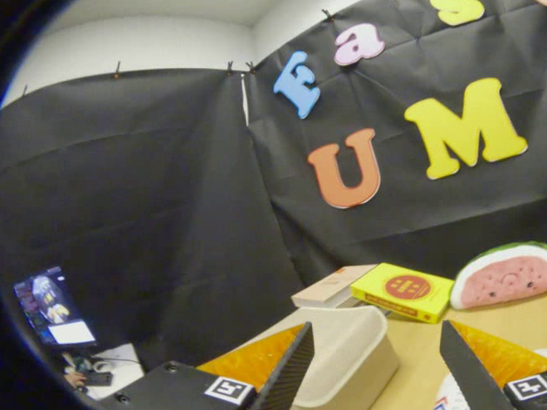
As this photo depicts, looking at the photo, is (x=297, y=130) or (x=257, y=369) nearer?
(x=257, y=369)

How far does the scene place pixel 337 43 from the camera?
985 mm

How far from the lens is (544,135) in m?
0.446

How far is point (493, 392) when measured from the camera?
4.6 cm

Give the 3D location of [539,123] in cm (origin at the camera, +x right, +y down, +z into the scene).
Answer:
(73.9, -29.8, 45.0)

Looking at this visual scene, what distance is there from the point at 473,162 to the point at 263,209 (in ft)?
3.093

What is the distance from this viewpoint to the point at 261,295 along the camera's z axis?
1.141 m

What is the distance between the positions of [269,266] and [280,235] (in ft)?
0.604

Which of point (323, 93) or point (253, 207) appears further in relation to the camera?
point (253, 207)

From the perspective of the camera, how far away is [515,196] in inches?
22.08

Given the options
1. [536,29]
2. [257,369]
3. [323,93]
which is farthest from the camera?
[323,93]

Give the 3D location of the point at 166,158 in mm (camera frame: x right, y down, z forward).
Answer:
(-525, -230, 1162)

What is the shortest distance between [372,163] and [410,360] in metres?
0.794

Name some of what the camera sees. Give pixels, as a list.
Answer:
- cream storage box (342,374)

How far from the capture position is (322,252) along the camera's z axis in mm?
1167

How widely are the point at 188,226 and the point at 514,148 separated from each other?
4.149 feet

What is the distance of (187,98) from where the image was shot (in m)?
1.280

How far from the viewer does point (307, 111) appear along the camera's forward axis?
1.187 m
